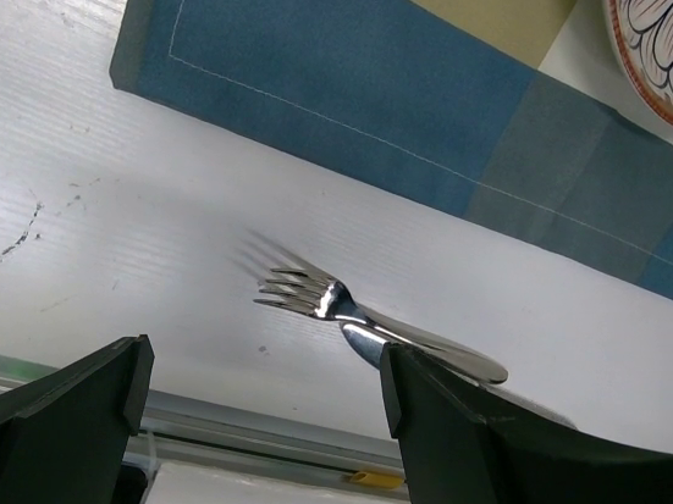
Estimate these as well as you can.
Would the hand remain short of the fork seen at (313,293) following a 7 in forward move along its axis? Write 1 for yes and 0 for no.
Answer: 0
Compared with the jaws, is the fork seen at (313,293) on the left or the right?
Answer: Right!
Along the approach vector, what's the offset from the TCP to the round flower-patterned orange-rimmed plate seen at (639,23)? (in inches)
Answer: The round flower-patterned orange-rimmed plate seen at (639,23): 6.3 in.
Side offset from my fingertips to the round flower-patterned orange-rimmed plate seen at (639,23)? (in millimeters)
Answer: Approximately 172 mm to the right.
